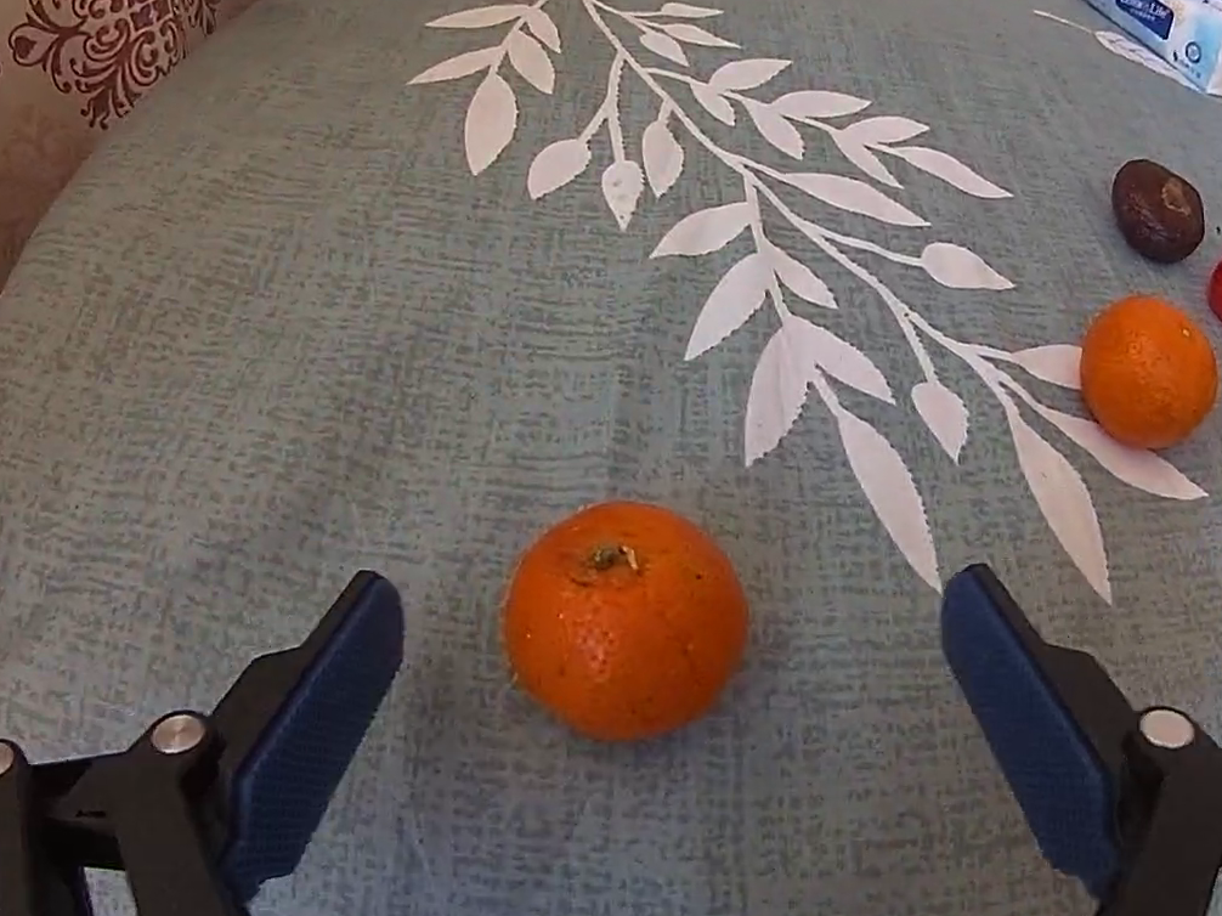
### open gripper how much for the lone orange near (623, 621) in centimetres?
3.7 cm

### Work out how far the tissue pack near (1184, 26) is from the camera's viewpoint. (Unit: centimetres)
31.1 cm

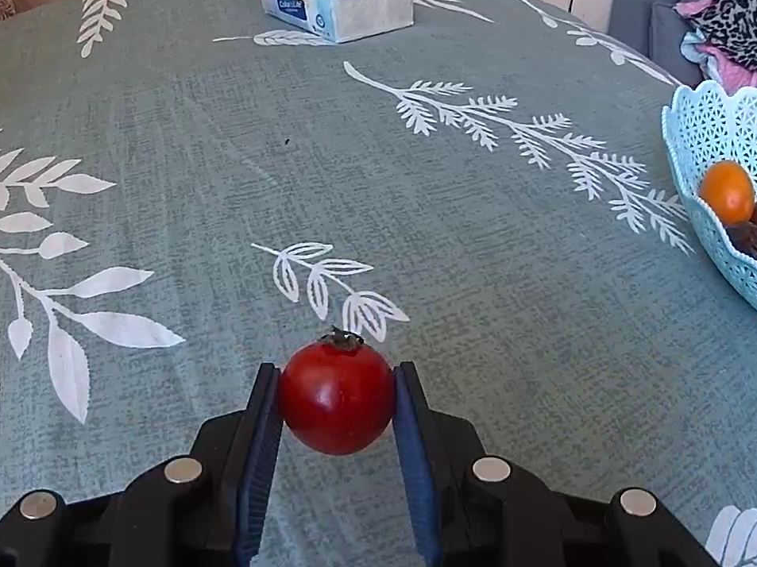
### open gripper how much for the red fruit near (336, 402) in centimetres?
2.9 cm

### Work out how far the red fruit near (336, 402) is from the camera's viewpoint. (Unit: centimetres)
10.7 cm

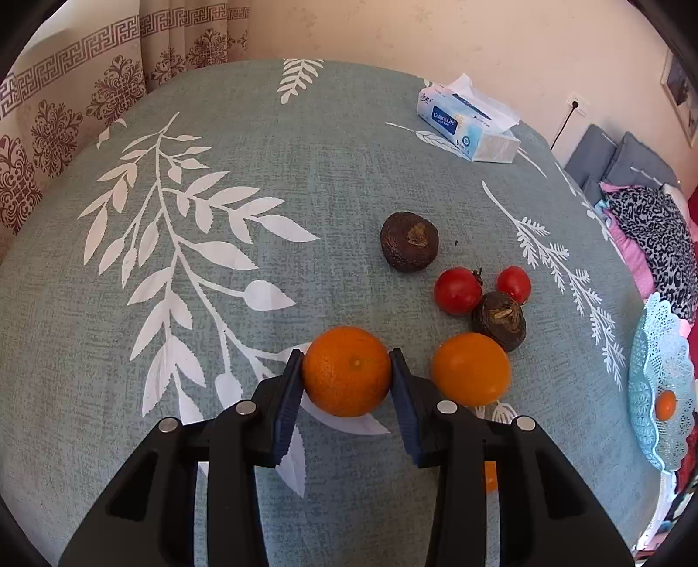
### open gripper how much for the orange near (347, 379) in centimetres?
3.6 cm

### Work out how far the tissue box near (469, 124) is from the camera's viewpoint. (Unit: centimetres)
23.8 cm

